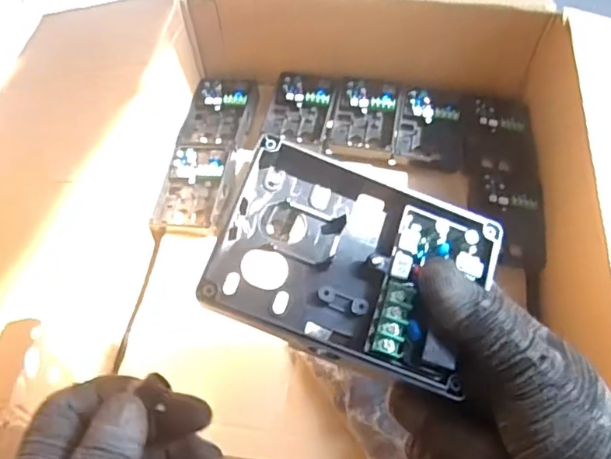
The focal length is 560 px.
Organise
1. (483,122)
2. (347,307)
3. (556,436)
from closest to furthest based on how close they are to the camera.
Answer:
(556,436), (347,307), (483,122)

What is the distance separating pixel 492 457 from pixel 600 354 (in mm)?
284

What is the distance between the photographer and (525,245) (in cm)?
68.4

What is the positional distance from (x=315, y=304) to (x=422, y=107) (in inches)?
22.08

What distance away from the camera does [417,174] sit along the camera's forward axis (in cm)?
74.4

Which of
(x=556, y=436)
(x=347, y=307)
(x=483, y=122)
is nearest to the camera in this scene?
(x=556, y=436)

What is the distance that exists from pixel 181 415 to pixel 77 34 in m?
0.59

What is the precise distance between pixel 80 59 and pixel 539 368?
0.64m

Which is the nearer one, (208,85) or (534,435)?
(534,435)

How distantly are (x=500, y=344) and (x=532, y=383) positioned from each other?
1.9cm

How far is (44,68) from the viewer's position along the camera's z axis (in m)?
0.68

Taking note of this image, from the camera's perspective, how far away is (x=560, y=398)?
0.721ft

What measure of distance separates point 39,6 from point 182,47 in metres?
0.68

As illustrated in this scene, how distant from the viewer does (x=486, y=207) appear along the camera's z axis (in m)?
0.70

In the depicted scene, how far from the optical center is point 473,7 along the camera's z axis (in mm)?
684

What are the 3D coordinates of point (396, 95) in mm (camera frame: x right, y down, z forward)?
(125, -184, 766)

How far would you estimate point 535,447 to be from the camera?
0.727 feet

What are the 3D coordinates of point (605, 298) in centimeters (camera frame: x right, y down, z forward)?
(25.8, 5.9, 48.0)

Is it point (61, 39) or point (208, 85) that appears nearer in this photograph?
point (61, 39)

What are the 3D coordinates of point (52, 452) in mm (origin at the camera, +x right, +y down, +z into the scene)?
(-109, 96, 241)

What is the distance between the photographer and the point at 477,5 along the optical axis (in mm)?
682

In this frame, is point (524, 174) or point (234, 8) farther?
point (524, 174)

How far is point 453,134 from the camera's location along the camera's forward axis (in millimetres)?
741
